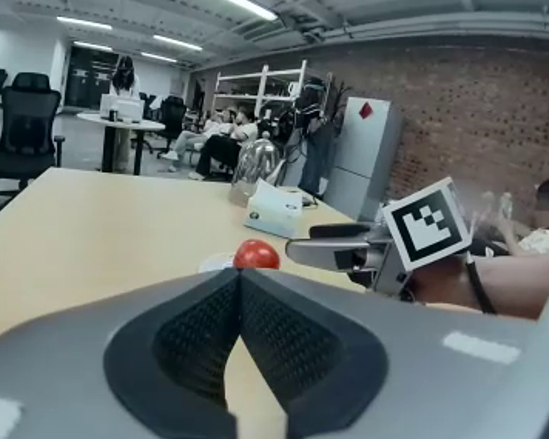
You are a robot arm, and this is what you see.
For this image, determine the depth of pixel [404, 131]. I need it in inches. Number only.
104.2
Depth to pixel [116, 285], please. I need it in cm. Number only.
31.1
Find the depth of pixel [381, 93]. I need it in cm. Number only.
274.3
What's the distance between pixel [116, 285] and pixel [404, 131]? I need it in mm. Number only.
3202
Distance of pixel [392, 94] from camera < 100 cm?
nope
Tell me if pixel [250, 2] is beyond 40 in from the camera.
yep
